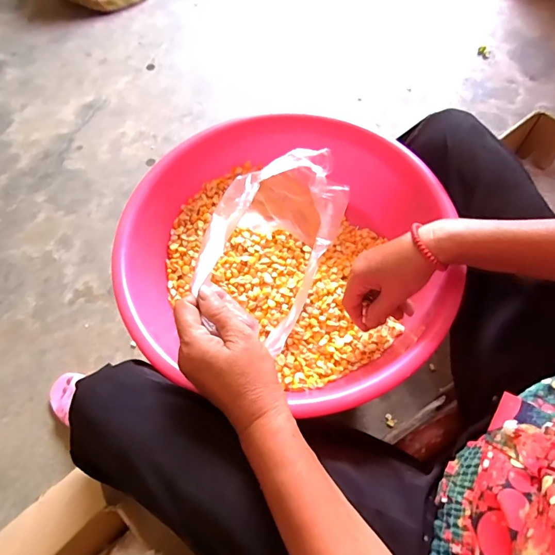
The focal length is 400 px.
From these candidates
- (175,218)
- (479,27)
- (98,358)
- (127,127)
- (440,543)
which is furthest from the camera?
(479,27)

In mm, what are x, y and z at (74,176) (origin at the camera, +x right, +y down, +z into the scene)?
(-507, -253, 1008)

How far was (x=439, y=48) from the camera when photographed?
118.2 centimetres

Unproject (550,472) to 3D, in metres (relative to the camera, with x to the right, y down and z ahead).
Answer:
(0.143, 0.102, 0.212)

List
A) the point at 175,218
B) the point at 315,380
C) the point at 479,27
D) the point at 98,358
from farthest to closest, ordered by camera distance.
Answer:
1. the point at 479,27
2. the point at 98,358
3. the point at 175,218
4. the point at 315,380

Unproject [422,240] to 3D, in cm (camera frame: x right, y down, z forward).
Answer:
(13.1, -3.3, 36.6)

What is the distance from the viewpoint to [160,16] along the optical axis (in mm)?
1341

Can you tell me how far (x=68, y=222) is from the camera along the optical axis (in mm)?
945

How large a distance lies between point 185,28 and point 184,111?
409 millimetres

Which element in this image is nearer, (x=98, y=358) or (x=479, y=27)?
(x=98, y=358)

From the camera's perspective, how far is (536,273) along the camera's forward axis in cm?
35.7

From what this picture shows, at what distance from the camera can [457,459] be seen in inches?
13.25

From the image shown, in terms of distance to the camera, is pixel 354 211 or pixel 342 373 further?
pixel 354 211

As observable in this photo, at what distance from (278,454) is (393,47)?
47.46 inches

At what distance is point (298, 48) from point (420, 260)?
1155 millimetres

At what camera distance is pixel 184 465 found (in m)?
0.31

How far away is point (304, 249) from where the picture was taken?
524 millimetres

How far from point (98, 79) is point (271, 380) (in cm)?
122.3

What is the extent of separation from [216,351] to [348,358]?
213mm

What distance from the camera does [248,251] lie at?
1.628ft

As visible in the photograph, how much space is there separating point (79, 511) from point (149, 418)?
33.1 cm

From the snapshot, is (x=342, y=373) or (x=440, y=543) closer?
(x=440, y=543)

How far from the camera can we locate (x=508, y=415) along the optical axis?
0.29 metres
